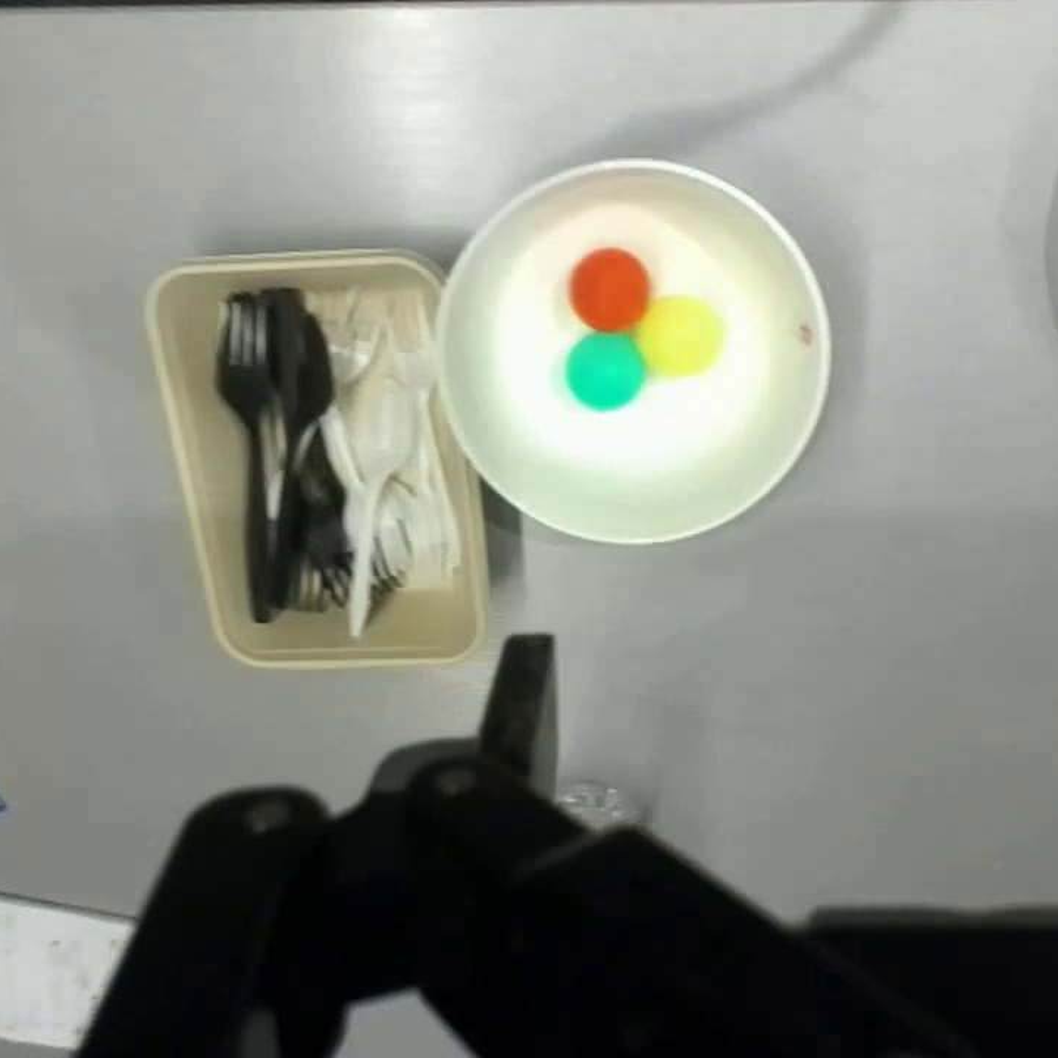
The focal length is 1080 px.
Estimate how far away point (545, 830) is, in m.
0.10
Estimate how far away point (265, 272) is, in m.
0.51
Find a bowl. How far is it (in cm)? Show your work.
Pixel: (629, 492)
Opposite edges: (437, 351), (830, 351)
Apparent size = 830 - 437 = 393 px
True size ≈ 18.0 cm
Distance from the camera = focal length · true size / apparent size = 1080 · 18.0 / 393 = 49.5 cm
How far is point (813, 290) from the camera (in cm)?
47.0
